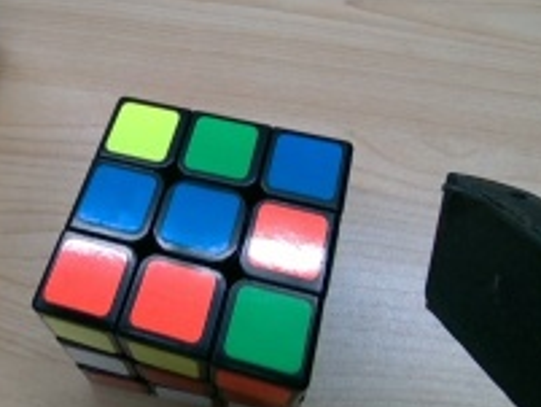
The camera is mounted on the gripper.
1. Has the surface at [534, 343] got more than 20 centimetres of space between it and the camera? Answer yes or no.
no
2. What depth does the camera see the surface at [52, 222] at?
18.1 centimetres
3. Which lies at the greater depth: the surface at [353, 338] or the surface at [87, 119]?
the surface at [87, 119]
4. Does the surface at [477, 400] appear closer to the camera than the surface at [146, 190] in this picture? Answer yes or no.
no
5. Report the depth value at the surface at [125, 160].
12.9 centimetres
